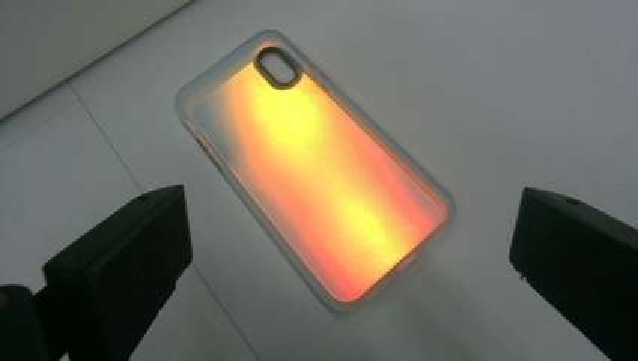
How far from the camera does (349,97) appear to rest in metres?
0.180

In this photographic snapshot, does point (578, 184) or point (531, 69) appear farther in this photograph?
point (531, 69)

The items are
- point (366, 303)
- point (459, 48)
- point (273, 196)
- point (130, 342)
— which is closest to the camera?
point (130, 342)

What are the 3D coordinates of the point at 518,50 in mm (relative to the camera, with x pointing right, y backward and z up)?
(113, -183, 73)

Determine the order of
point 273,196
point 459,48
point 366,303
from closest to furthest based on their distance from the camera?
point 366,303 < point 273,196 < point 459,48

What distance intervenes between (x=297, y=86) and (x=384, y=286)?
0.115m

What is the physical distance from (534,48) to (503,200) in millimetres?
94

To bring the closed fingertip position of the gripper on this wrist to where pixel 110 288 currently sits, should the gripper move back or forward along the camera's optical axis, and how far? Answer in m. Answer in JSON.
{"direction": "back", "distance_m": 0.052}

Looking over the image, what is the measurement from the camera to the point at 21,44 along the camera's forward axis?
6.50 inches

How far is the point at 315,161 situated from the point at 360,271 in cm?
5.8

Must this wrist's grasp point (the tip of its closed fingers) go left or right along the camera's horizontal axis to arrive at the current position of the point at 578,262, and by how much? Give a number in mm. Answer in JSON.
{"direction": "right", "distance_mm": 49}

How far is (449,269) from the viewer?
0.145 m

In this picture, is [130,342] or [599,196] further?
[599,196]

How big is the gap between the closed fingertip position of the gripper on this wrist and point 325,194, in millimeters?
50

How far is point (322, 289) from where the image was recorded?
147 mm

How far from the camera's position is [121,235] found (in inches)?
2.58

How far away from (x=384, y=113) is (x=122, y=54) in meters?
0.165

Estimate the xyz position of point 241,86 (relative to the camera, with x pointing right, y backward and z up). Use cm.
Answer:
(-4.4, -18.7, 5.4)

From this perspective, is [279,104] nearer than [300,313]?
No

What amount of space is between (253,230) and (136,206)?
0.273 ft

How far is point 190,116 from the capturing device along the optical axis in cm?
18.3

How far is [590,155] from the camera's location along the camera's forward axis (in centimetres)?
15.8

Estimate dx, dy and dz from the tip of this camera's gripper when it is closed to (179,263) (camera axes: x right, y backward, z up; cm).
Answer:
(-4.5, 2.7, -1.5)

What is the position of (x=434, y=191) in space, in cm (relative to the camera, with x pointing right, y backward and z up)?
(5.6, -15.8, -0.6)

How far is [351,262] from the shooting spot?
15.0cm

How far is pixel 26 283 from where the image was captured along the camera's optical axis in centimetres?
15.8

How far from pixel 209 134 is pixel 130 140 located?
0.149 ft
